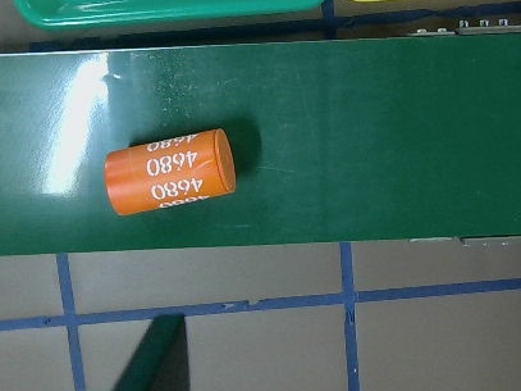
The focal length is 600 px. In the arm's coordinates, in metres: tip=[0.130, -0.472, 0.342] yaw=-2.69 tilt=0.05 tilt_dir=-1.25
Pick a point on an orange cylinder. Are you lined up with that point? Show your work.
Orange cylinder: pixel (191, 167)
Where the gripper would land: (335, 166)
Gap right in the picture: about -0.099 m
Gap up in the picture: about 0.006 m
Picture right, in the arm's axes = (cos(yaw), sin(yaw)) = (cos(-2.69), sin(-2.69)) = (-0.900, -0.436)
Picture up, in the arm's axes = (-sin(yaw), cos(yaw)) = (0.436, -0.900)
Move = gap right * picture right + gap up * picture up = -0.099 * (-0.900, -0.436) + 0.006 * (0.436, -0.900) = (0.092, 0.038) m
Target = tip + move = (0.130, -0.472) + (0.092, 0.038) = (0.222, -0.434) m
Distance to move = sqrt(0.092^2 + 0.038^2) = 0.100 m
Lined up (within 0.02 m)? 0.100 >= 0.02, so no
